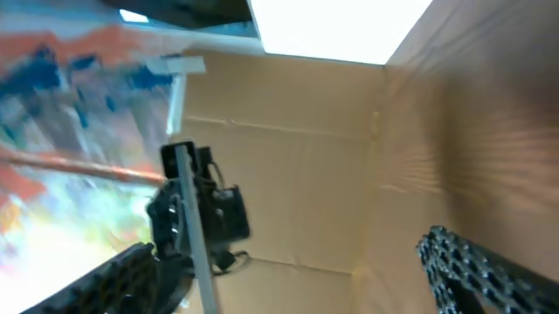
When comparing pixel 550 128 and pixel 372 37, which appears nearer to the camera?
pixel 550 128

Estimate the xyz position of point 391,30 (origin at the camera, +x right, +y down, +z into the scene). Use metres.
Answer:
(0.259, -0.282, 0.636)

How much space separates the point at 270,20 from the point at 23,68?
2.645 ft

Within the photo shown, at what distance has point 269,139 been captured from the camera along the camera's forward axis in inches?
32.44

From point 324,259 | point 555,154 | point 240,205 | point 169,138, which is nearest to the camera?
point 555,154

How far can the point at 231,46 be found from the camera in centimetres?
84.8

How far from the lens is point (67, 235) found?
33.50 inches

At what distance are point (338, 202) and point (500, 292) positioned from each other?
75.2 centimetres

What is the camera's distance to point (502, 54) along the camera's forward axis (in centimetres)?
29.3

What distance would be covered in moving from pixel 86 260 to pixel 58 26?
733mm

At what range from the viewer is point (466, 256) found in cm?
7.2

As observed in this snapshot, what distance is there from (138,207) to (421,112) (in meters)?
0.780

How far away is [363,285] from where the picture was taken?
2.271ft

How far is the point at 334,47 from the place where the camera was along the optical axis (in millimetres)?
760

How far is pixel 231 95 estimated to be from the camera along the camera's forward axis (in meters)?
0.840

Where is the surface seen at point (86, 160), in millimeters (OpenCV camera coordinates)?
(-580, 14, 858)

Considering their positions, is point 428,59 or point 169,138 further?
point 169,138

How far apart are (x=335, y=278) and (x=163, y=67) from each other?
795 mm

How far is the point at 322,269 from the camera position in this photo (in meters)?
0.787

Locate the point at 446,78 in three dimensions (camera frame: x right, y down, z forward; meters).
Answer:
(0.248, -0.113, 0.410)

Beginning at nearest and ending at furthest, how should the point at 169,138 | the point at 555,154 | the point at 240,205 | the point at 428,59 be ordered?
the point at 555,154 → the point at 240,205 → the point at 428,59 → the point at 169,138

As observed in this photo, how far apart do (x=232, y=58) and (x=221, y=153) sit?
0.941ft
